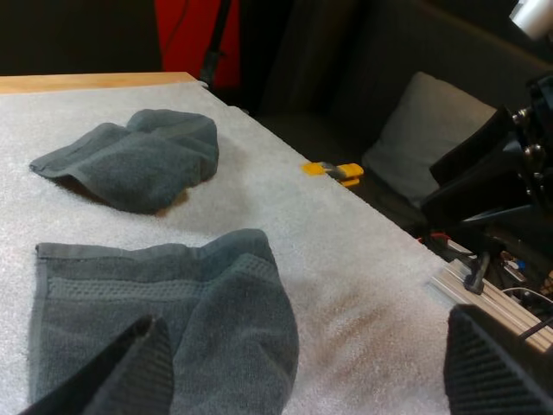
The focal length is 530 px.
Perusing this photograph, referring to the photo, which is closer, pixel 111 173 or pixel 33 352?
pixel 33 352

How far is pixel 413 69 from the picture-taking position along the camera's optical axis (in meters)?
1.362

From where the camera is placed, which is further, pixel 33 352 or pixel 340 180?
pixel 340 180

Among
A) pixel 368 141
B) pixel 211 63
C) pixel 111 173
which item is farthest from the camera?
pixel 368 141

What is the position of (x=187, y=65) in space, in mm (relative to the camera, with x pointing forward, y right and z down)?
(1452, -275, -416)

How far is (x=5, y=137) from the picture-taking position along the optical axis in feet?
2.031

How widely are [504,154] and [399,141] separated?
1.080 metres

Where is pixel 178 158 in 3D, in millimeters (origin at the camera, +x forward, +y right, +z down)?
(612, -127, -68)

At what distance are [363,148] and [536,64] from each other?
482 mm

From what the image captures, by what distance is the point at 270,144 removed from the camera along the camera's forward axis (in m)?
0.814

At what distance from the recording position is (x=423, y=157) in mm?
1281

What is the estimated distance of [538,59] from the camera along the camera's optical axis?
1.159 metres

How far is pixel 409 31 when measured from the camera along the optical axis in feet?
4.434

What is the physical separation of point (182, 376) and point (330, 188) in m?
0.415

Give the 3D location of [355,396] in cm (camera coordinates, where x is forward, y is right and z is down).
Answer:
(42.6, 5.4, 14.5)

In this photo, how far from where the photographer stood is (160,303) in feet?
1.500

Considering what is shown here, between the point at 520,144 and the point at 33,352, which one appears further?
the point at 33,352

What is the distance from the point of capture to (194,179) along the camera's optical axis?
2.092ft

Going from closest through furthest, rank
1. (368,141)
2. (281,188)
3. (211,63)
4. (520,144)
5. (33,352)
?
1. (520,144)
2. (33,352)
3. (281,188)
4. (211,63)
5. (368,141)

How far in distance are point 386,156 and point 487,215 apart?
3.579ft

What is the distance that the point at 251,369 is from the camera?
1.357 feet

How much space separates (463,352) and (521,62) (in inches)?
49.06

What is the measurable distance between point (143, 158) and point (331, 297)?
0.820 feet
